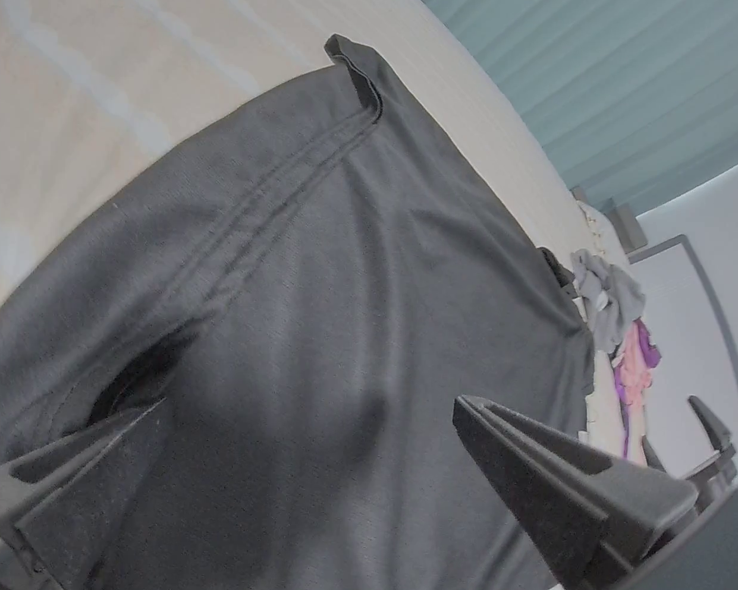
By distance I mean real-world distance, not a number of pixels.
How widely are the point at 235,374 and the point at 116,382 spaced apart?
0.04m

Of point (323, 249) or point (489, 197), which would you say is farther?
point (489, 197)

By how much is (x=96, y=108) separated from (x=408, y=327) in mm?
186

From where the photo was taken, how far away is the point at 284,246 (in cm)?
13.0

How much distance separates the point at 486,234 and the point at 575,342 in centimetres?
27.0

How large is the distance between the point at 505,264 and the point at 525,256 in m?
0.07

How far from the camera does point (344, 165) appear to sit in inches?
6.85

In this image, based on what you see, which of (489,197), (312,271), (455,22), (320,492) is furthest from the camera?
(455,22)

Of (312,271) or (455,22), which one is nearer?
(312,271)

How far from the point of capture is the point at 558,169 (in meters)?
1.50

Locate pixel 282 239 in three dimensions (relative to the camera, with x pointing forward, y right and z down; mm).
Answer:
(130, -38, -24)

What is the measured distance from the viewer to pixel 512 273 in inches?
12.00

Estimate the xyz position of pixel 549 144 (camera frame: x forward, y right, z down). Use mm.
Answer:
(1400, 967, -744)

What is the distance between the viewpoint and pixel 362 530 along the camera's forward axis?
0.12m

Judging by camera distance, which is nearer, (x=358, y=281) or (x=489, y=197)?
(x=358, y=281)

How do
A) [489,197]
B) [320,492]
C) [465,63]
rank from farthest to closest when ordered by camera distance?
1. [465,63]
2. [489,197]
3. [320,492]

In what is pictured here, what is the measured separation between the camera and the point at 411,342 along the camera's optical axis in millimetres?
170

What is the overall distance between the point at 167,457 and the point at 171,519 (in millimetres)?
20

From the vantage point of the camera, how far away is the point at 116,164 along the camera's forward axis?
0.09m

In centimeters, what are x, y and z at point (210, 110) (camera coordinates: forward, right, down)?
(12.2, -7.6, -9.1)

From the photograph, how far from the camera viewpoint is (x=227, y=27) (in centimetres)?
14.4

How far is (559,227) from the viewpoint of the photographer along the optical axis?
64.2 centimetres

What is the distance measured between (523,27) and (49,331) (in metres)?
1.70
